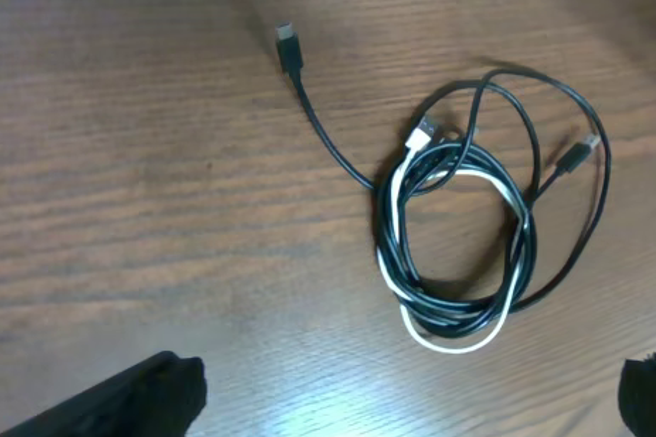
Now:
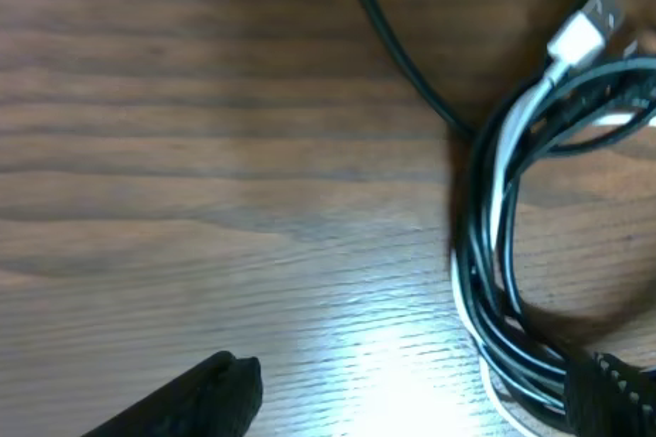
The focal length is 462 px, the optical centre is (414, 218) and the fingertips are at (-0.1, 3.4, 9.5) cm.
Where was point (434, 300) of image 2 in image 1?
[371, 281]
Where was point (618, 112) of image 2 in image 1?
[442, 169]
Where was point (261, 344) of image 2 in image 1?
[276, 323]
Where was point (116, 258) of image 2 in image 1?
[191, 283]
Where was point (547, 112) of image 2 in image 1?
[410, 173]
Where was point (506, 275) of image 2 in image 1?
[408, 262]
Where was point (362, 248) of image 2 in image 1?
[328, 258]
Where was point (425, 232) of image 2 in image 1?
[360, 244]
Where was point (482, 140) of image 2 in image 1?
[382, 192]
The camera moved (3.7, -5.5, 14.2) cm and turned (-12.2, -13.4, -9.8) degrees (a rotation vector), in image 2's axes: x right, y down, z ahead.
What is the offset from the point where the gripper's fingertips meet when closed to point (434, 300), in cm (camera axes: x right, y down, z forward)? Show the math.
Match in image 1: (371, 281)
Lens distortion: small
Without the rotation = (371, 281) rotated by (12.2, 13.4, 9.8) degrees = (478, 183)
Parallax in y = 183 - 300 = -117 px
Pixels from centre = 183 - 218 = -35 px
Depth = (focal length · move down - pixels from centre · move ahead) / parallax = (462 · (-5.5) - (-35) · 14.2) / (-117) = (-2541 - (-497)) / (-117) = -2044 / (-117) = 17.5 cm
Right of the camera = (x - centre x) · depth / focal length = (434 - 414) · 17.5 / 462 = 0.8 cm
Down from the camera = (y - centre y) · depth / focal length = (300 - 218) · 17.5 / 462 = 3.1 cm
Offset = (right, down, depth) - fingertips = (0.8, 3.1, 17.5) - (-0.1, 3.4, 9.5) = (0.9, -0.3, 8.0) cm
Is that point where the fingertips would close? no
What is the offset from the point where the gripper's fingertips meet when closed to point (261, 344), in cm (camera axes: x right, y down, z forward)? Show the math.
Match in image 1: (276, 323)
Lens distortion: small
Without the rotation = (276, 323) rotated by (12.2, 13.4, 9.8) degrees = (383, 206)
Parallax in y = 206 - 344 = -138 px
Pixels from centre = 206 - 218 = -12 px
Depth = (focal length · move down - pixels from centre · move ahead) / parallax = (462 · (-5.5) - (-12) · 14.2) / (-138) = (-2541 - (-170.4)) / (-138) = -2370.6 / (-138) = 17.2 cm
Right of the camera = (x - centre x) · depth / focal length = (261 - 414) · 17.2 / 462 = -5.7 cm
Down from the camera = (y - centre y) · depth / focal length = (344 - 218) · 17.2 / 462 = 4.7 cm
Offset = (right, down, depth) - fingertips = (-5.7, 4.7, 17.2) - (-0.1, 3.4, 9.5) = (-5.6, 1.3, 7.7) cm
Is that point where the fingertips would close? no
